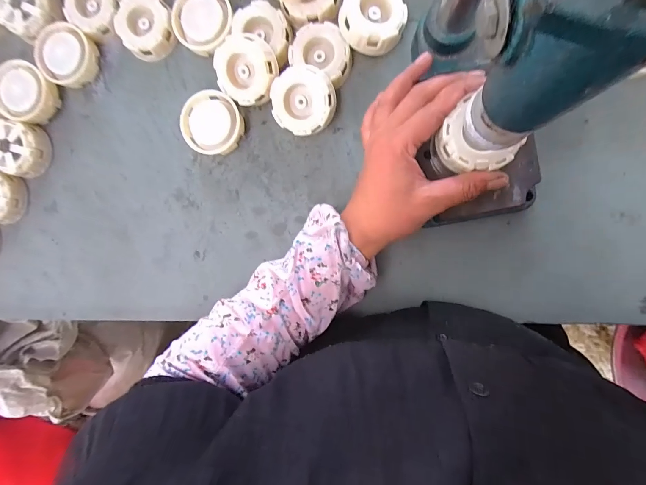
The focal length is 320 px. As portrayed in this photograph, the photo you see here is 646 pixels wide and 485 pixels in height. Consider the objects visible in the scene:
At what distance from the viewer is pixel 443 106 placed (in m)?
0.246

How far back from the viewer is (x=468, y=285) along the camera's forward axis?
327 mm

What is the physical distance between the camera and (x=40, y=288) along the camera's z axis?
373 millimetres

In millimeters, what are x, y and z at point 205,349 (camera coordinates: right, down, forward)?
(-99, 90, 266)

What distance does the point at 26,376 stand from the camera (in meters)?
0.456

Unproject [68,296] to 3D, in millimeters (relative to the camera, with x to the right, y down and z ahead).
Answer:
(-313, 66, 391)

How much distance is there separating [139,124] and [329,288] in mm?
288

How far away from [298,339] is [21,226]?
36.1cm

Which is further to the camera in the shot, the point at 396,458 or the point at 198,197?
the point at 198,197

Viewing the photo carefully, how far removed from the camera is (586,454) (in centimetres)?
17.6

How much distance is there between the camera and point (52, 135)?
14.83 inches

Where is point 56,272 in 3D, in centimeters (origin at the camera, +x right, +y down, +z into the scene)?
(-31.6, 3.6, 37.7)

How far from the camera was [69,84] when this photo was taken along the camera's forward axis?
0.360 metres

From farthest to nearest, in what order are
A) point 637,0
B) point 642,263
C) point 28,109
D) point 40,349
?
1. point 40,349
2. point 28,109
3. point 642,263
4. point 637,0

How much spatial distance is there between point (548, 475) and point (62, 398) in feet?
2.046

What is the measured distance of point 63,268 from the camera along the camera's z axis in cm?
38.0

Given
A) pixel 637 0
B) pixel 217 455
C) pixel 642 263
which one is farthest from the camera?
pixel 642 263

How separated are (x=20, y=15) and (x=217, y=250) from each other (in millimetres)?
340

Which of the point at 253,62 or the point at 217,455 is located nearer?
the point at 217,455

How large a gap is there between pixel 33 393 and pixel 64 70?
442 mm

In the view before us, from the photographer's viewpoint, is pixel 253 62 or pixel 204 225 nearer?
pixel 253 62

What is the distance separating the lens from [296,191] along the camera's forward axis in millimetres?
343

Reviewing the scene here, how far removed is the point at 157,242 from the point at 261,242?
0.123 m
